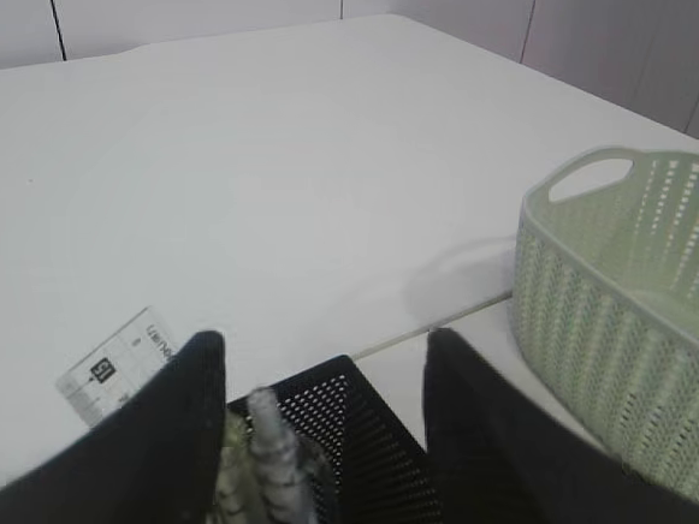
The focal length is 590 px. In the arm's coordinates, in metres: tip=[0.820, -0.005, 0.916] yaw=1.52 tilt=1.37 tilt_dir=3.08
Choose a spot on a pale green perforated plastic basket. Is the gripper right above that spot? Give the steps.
Pale green perforated plastic basket: at (603, 309)
Where the gripper would land: below the image
Gap right in the image ≈ 0.120 m
Gap up in the image ≈ 0.104 m
Image right, in the arm's axes = (cos(yaw), sin(yaw)) = (cos(1.52), sin(1.52)) = (0.051, 0.999)
Image up, in the arm's axes = (-sin(yaw), cos(yaw)) = (-0.999, 0.051)
Move = gap right × image right + gap up × image up = 0.120 × (0.051, 0.999) + 0.104 × (-0.999, 0.051) = (-0.098, 0.125) m
New position = tip + move = (0.820, -0.005) + (-0.098, 0.125) = (0.722, 0.120) m
Length of the move = √((-0.098)² + 0.125²) = 0.159 m
Lined up (within 0.02 m)? 0.159 ≥ 0.02, so no
